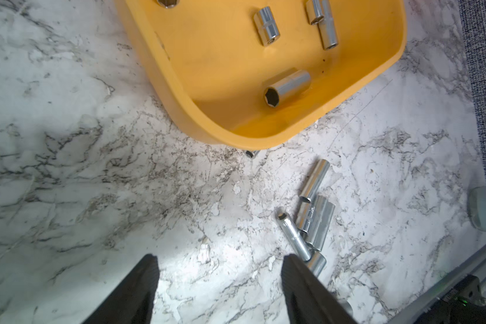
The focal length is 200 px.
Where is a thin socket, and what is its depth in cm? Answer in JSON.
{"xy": [295, 84], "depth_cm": 17.4}
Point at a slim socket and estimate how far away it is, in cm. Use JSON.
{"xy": [326, 25], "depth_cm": 21.0}
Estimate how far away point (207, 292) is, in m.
0.147
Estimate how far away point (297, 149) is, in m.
0.196
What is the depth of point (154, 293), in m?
0.090
